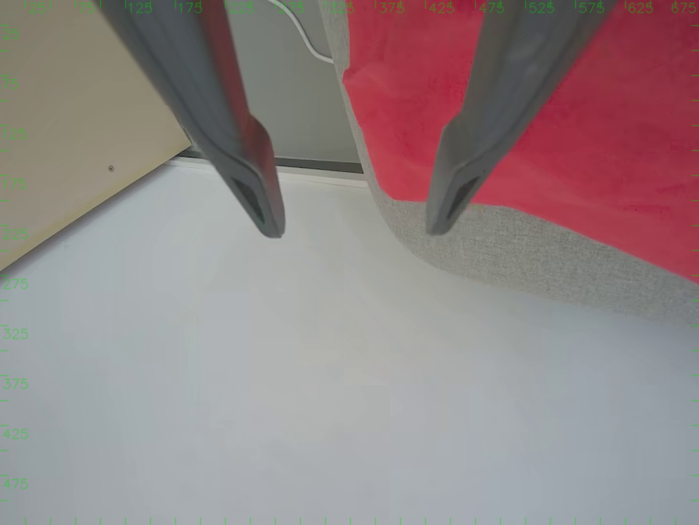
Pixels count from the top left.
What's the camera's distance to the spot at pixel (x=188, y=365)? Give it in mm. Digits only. 414
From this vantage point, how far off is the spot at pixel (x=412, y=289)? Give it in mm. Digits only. 412
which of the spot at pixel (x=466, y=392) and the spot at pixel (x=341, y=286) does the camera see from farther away spot at pixel (x=341, y=286)
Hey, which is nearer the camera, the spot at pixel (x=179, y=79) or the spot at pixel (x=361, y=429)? spot at pixel (x=179, y=79)
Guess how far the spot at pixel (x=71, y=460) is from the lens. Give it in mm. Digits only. 366
